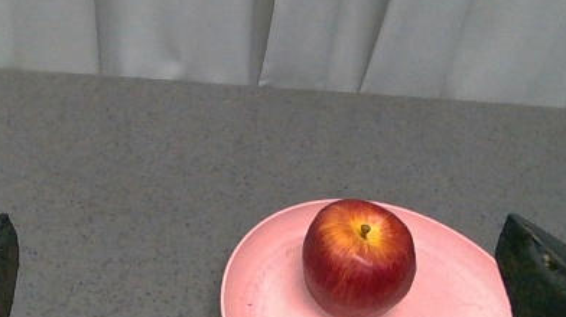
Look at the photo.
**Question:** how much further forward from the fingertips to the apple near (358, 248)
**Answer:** 8.4 inches

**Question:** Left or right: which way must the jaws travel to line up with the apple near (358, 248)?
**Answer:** right

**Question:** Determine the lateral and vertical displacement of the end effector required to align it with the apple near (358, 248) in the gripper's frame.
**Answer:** right by 3.8 inches and down by 7.7 inches

